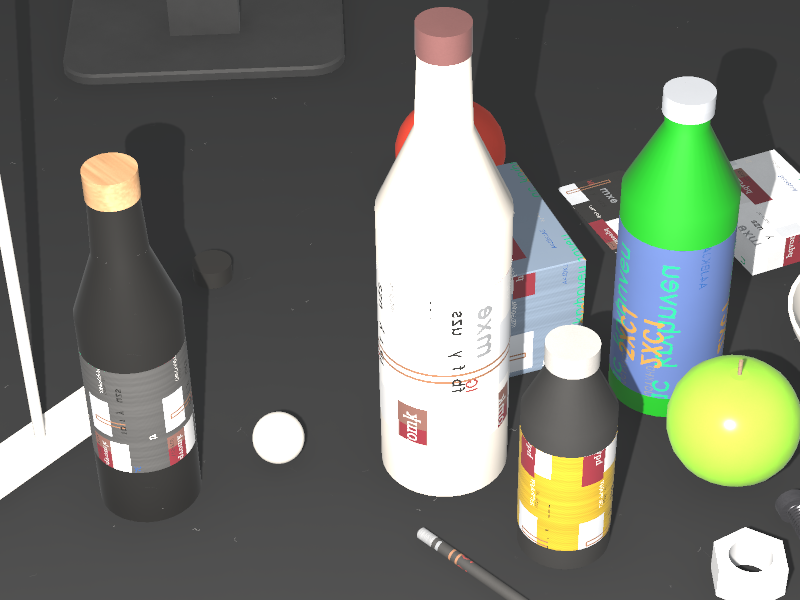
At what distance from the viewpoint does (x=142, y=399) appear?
1.082m

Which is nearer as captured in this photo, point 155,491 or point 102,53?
point 155,491

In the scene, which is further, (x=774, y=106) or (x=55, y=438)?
(x=774, y=106)

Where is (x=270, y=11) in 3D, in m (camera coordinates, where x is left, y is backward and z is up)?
(0.105, -1.574, 0.233)

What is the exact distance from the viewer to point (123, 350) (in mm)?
1058

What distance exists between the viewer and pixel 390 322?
109.0cm

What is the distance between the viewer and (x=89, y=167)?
1021mm

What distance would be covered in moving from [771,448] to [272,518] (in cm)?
29.1

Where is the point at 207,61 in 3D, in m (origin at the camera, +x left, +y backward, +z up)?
(0.150, -1.517, 0.185)

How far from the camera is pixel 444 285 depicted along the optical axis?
3.458 feet

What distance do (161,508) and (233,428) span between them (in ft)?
0.285

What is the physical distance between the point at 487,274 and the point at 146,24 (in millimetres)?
598

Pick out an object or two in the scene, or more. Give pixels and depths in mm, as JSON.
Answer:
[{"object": "bottle", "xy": [567, 453], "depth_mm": 1051}]

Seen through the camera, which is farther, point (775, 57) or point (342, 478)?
point (775, 57)

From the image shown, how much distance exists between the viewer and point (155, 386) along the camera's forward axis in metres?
1.080

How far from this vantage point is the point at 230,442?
1.193 meters

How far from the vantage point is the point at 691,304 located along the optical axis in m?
1.150

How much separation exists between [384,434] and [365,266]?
0.200 m
